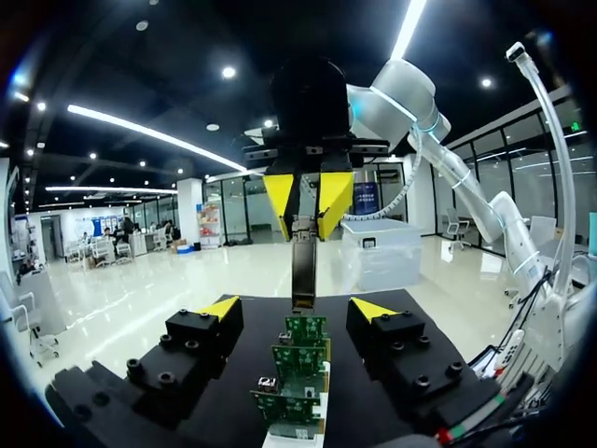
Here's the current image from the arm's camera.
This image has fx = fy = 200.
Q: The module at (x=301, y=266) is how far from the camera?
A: 11.1 centimetres
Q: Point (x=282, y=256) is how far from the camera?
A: 453.0 centimetres
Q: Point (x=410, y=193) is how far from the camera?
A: 486.1 centimetres
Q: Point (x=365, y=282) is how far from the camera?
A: 224.0 centimetres
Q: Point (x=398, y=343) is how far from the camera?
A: 6.0 centimetres
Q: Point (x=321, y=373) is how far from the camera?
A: 20.2 centimetres
